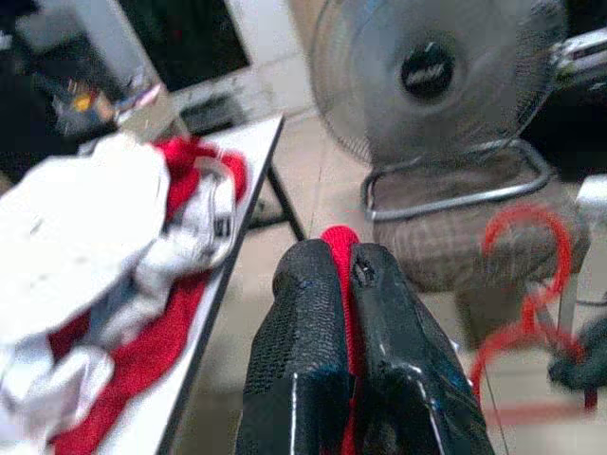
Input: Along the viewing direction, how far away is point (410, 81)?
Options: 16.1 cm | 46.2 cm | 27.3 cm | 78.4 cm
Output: 78.4 cm
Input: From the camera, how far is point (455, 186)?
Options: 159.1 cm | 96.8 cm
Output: 96.8 cm
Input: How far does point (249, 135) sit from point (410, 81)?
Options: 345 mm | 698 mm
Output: 345 mm
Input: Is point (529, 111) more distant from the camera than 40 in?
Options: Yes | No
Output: No
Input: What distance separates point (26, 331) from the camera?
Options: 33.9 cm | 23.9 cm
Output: 33.9 cm
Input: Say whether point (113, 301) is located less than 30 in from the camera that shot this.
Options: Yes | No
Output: Yes
